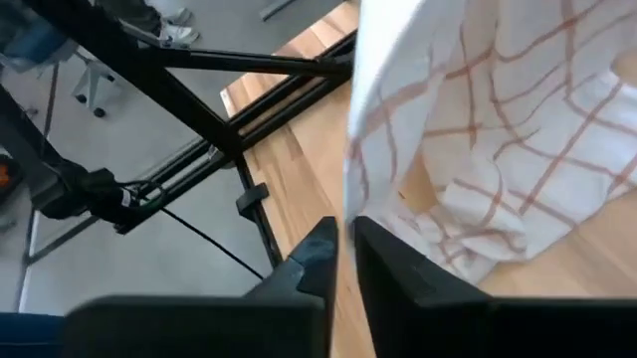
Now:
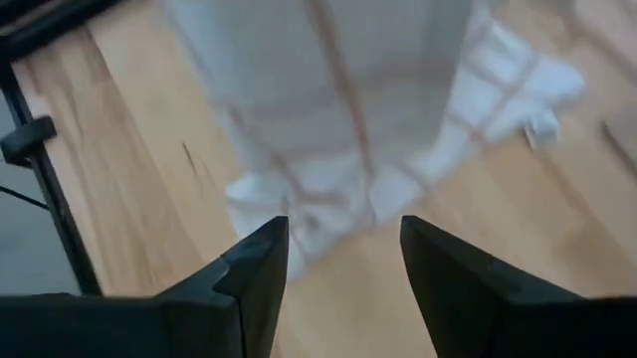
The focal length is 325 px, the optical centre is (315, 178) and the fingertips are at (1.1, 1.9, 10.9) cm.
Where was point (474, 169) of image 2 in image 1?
[620, 209]
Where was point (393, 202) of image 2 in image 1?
[545, 238]
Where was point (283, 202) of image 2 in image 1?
[441, 238]
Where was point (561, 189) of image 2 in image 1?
out of view
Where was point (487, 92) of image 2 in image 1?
[625, 142]
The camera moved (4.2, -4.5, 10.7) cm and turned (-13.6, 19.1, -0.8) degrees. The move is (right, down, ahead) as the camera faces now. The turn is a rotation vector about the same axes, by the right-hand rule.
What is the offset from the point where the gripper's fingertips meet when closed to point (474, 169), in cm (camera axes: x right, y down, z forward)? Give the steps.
Same point in image 1: (620, 209)
Lens distortion: small
With the camera's turn undone = (620, 209) rotated by (13.6, -19.1, 0.8) degrees = (461, 135)
Shift in y = 135 - 169 = -34 px
Pixels from centre = 135 - 178 = -43 px
Depth = (focal length * move down - pixels from centre * move ahead) / shift = (325 * (-4.5) - (-43) * 10.7) / (-34) = (-1462.5 - (-460.1)) / (-34) = -1002.4 / (-34) = 29.5 cm
Right of the camera = (x - centre x) * depth / focal length = (474 - 315) * 29.5 / 325 = 14.4 cm
Down from the camera = (y - centre y) * depth / focal length = (169 - 178) * 29.5 / 325 = -0.8 cm
From the fingertips = (right, down, depth) - fingertips = (14.4, -0.8, 29.5) - (1.1, 1.9, 10.9) = (13.3, -2.7, 18.6) cm
Between the fingers? no
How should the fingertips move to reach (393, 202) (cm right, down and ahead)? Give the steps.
Same point in image 1: (545, 238)
Lens distortion: small
With the camera's turn undone = (545, 238) rotated by (13.6, -19.1, 0.8) degrees = (407, 158)
Shift in y = 158 - 202 = -44 px
Pixels from centre = 158 - 178 = -20 px
Depth = (focal length * move down - pixels from centre * move ahead) / shift = (325 * (-4.5) - (-20) * 10.7) / (-44) = (-1462.5 - (-214)) / (-44) = -1248.5 / (-44) = 28.4 cm
Right of the camera = (x - centre x) * depth / focal length = (393 - 315) * 28.4 / 325 = 6.8 cm
Down from the camera = (y - centre y) * depth / focal length = (202 - 178) * 28.4 / 325 = 2.1 cm
From the fingertips = (right, down, depth) - fingertips = (6.8, 2.1, 28.4) - (1.1, 1.9, 10.9) = (5.7, 0.2, 17.5) cm
Between the fingers? no
